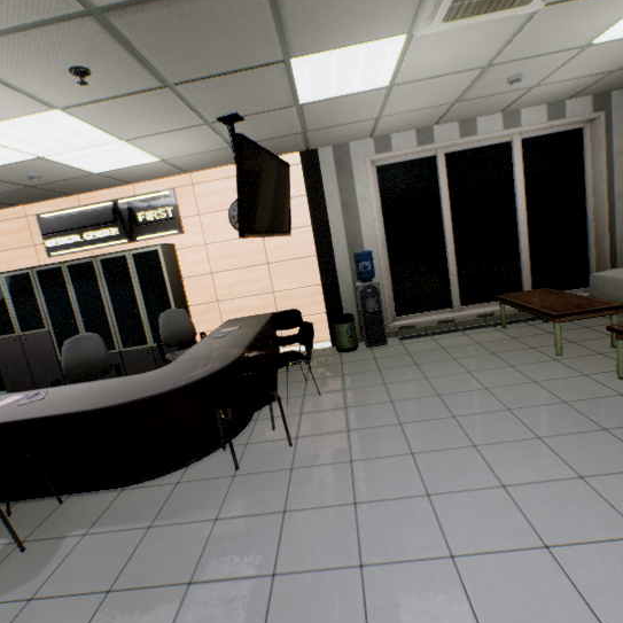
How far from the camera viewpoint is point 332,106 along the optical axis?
13.6ft

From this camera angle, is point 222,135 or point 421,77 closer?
point 421,77

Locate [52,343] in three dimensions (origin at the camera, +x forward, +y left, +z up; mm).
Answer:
(6164, 4353, -537)

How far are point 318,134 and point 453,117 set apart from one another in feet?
6.86

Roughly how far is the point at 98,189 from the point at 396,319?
5.51m

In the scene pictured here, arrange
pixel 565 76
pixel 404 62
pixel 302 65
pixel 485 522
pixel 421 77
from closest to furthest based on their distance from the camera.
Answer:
pixel 485 522 < pixel 302 65 < pixel 404 62 < pixel 421 77 < pixel 565 76

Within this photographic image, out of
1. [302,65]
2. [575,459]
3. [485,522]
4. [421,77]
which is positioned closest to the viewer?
[485,522]

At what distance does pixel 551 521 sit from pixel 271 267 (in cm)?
504

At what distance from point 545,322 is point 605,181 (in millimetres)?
2416

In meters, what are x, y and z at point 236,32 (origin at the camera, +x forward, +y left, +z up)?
(2.49, 0.51, 1.91)

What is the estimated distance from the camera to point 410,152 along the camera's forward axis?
229 inches

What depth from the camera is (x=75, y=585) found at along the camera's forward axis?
2.27 meters

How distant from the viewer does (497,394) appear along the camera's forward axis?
375cm

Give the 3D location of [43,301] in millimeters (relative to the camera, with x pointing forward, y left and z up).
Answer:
(6035, 4418, 172)

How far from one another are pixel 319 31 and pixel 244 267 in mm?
4073

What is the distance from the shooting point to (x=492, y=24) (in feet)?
9.74

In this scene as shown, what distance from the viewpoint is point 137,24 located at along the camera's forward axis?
2238 mm

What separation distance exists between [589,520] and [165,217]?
6.37 meters

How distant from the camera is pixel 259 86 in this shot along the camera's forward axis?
3355 mm

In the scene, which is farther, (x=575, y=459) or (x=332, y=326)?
(x=332, y=326)

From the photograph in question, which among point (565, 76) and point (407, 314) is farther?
point (407, 314)

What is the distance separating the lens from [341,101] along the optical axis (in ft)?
13.3

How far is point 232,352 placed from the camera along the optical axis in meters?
4.09
